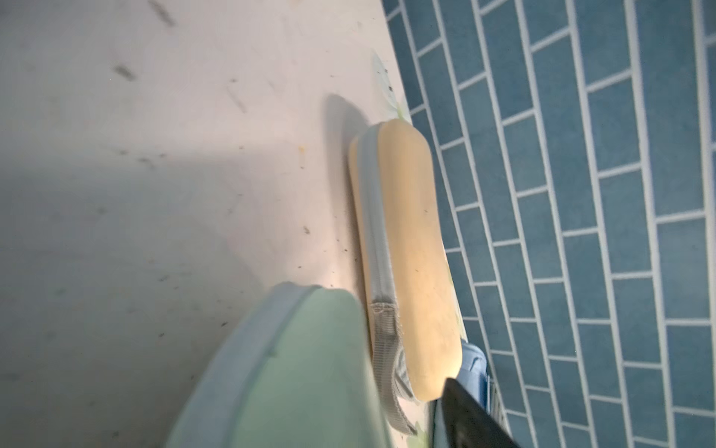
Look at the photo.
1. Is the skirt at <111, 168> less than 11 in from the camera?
Skirt not found
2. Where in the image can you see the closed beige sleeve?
<410, 252>
